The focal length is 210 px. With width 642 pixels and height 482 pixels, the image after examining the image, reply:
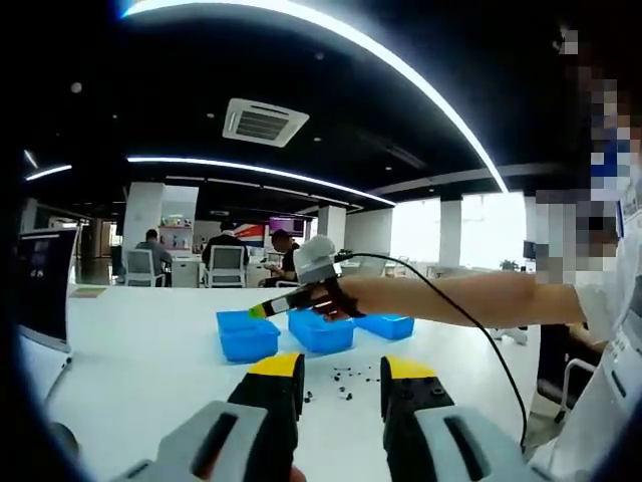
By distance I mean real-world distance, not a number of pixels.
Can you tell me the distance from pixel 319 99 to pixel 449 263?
3722mm

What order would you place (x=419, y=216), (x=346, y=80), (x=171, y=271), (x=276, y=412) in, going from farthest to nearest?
(x=419, y=216), (x=171, y=271), (x=346, y=80), (x=276, y=412)

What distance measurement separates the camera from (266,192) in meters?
4.745

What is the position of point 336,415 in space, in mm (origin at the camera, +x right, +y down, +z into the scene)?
(-1, 210, 229)

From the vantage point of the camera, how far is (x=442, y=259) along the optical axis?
4.023 m

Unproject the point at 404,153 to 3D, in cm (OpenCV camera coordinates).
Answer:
(107.0, -165.9, 294.1)

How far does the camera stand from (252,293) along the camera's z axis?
97.9 cm

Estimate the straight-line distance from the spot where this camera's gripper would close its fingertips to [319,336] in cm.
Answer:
32.4

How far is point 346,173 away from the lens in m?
3.911

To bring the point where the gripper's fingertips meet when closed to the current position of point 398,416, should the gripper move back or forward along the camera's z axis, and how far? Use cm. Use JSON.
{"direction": "back", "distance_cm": 7.0}

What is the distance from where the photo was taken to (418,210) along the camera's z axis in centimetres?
448.3

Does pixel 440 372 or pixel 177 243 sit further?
pixel 177 243

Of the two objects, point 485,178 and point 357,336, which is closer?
point 357,336

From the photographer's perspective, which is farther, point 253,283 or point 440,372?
point 253,283

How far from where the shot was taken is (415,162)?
319.4cm

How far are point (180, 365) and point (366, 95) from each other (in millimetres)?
2513

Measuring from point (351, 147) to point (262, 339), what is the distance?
314.8cm

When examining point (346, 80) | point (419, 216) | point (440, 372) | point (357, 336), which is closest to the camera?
point (440, 372)

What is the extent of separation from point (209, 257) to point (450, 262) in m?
4.210

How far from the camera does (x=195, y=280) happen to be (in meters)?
2.509

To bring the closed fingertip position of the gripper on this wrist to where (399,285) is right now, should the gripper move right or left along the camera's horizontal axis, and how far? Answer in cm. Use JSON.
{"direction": "right", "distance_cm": 9.7}

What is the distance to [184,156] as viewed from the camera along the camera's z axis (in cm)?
259.7

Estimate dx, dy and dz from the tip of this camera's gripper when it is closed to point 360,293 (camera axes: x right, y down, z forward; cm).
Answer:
(4.0, 0.5, 20.5)

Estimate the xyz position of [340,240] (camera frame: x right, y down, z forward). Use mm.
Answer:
(87, -427, 5102)

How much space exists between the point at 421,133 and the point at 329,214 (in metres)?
3.004

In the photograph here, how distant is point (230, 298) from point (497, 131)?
330.7cm

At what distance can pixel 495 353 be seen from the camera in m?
0.369
